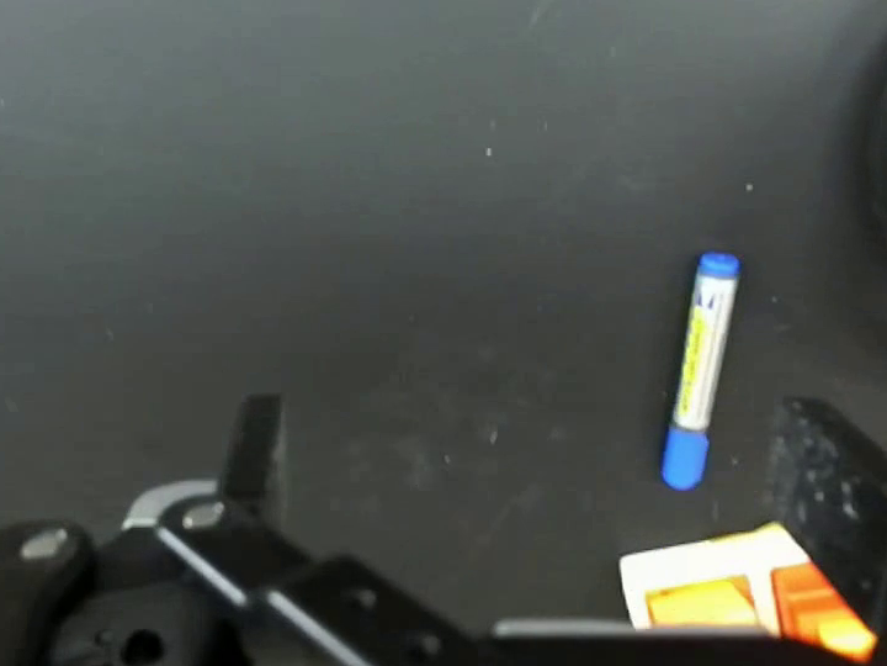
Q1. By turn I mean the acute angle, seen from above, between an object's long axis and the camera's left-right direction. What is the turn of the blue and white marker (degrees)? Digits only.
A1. 88

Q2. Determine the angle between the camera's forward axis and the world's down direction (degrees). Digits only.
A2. 26

